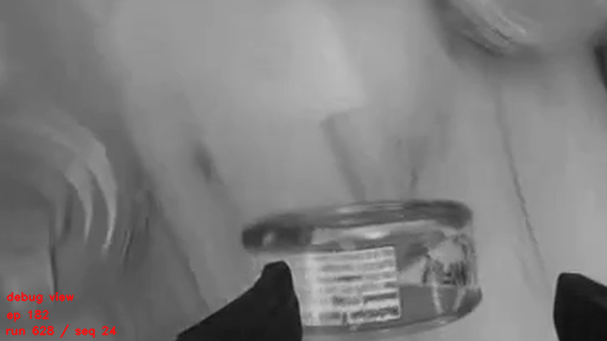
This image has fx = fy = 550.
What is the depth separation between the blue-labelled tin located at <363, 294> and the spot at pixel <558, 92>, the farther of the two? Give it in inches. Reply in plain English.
I'd say 3.5 inches.

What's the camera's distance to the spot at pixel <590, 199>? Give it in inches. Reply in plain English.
9.6 inches from the camera.

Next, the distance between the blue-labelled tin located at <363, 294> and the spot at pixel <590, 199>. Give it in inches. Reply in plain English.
About 5.9 inches.

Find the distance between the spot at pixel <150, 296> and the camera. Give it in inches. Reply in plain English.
Its depth is about 9.5 inches.

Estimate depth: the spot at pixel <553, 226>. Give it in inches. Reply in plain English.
Estimated at 9.6 inches.

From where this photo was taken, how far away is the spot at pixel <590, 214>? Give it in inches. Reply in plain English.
9.6 inches.

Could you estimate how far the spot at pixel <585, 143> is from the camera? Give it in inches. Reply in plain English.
About 9.6 inches from the camera.

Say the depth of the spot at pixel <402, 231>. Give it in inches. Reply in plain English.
6.1 inches or so.

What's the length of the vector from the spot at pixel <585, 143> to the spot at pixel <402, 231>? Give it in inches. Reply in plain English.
Around 5.5 inches.

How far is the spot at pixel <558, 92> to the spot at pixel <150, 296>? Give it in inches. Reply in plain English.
Somewhere around 7.9 inches.

